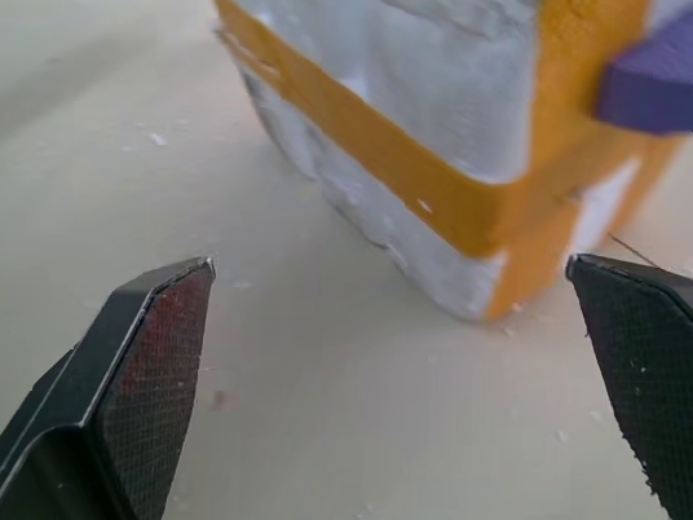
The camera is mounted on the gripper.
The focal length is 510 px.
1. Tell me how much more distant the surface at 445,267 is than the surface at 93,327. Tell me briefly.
Roughly 18.2 cm.
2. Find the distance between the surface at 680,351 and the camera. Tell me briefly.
Approximately 7.3 cm.
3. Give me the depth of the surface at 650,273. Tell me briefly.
Roughly 8.6 cm.
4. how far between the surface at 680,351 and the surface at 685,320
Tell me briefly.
Straight line: 0.4 cm.
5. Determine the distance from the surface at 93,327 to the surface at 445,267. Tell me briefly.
About 19.9 cm, straight-line.
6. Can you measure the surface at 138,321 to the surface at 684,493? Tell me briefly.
roughly 7.8 cm
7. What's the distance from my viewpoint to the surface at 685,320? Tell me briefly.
Depth: 7.3 cm.
